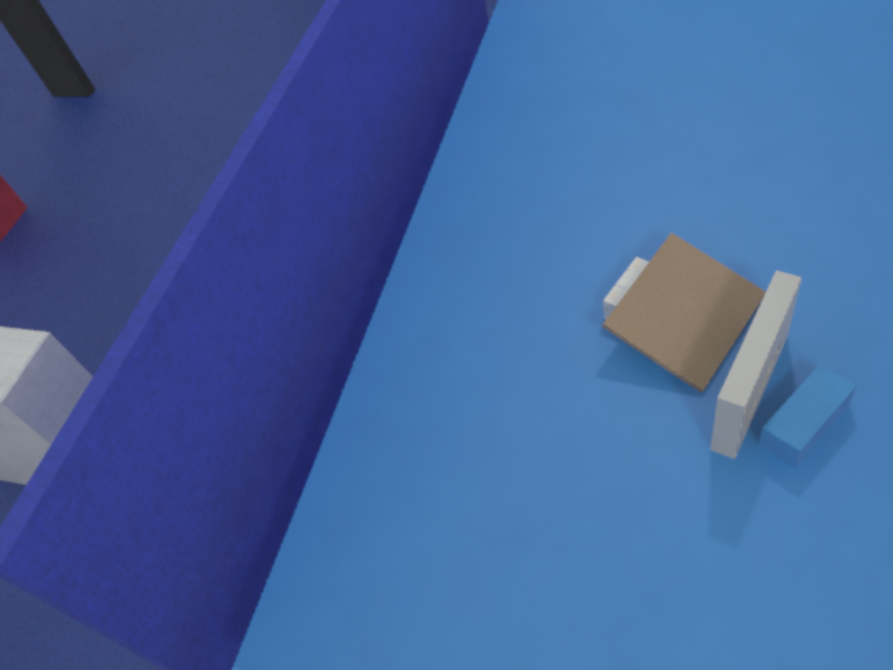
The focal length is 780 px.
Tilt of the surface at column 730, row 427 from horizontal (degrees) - 90 degrees
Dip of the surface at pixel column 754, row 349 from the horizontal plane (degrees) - 0 degrees
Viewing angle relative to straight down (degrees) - 39 degrees
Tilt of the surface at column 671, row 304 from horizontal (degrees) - 20 degrees
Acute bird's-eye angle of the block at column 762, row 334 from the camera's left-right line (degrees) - 59 degrees
